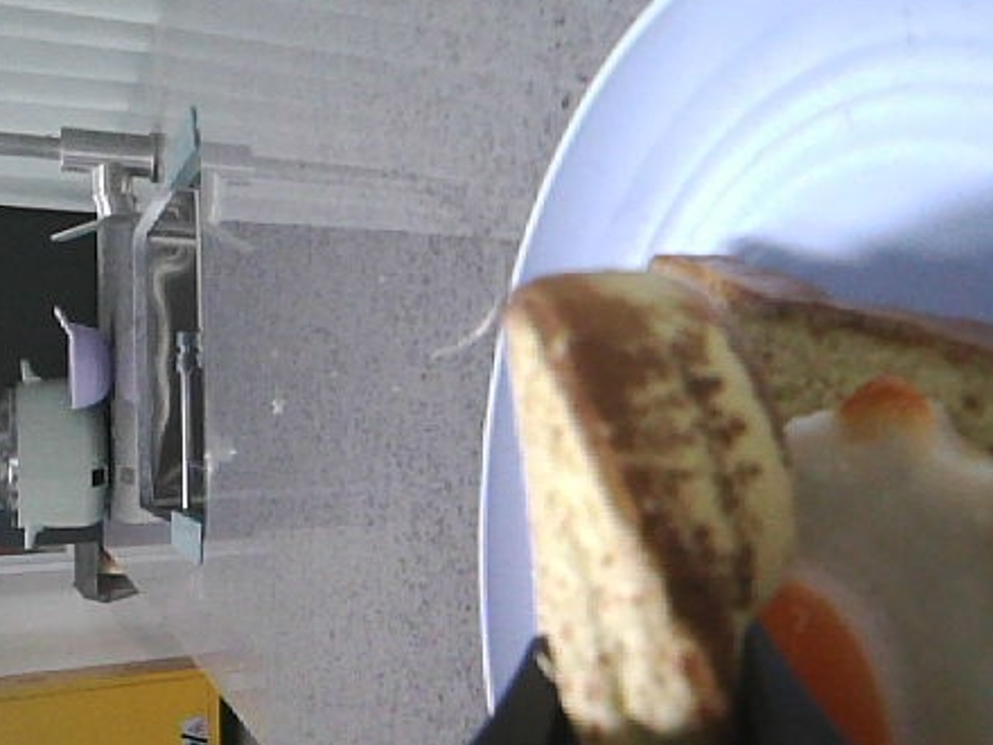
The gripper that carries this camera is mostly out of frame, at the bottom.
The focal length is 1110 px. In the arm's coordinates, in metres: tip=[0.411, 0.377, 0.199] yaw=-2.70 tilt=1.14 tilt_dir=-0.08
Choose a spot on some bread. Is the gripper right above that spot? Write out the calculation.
Bread: pixel (660, 486)
Spot straight below the gripper: (923, 688)
Error right in the image ≈ 0.023 m (measured in the arm's xy plane; from this camera angle, the point appears left of the landing spot)
Error up in the image ≈ 0.023 m
Image right, in the arm's axes = (cos(yaw), sin(yaw)) = (cos(-2.70), sin(-2.70)) = (-0.904, -0.427)
Image up, in the arm's axes = (-sin(yaw), cos(yaw)) = (0.427, -0.904)
Move = error right · image right + error up · image up = 0.023 · (-0.904, -0.427) + 0.023 · (0.427, -0.904) = (-0.011, -0.031) m
New position = tip + move = (0.411, 0.377) + (-0.011, -0.031) = (0.400, 0.346) m
Distance to move = √((-0.011)² + (-0.031)²) = 0.033 m
Lined up (within 0.02 m)? 0.033 ≥ 0.02, so no
